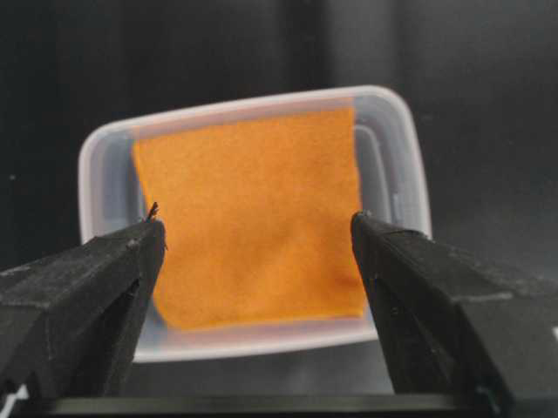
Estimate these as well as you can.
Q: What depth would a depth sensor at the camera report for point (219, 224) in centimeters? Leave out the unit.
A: 36.0
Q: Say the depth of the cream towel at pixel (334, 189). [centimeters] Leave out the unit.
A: No cream towel in view.
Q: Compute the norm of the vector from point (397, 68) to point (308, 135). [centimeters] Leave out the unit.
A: 8.4
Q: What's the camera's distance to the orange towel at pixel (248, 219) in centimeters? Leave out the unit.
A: 35.8
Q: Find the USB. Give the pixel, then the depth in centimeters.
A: Not in this picture.
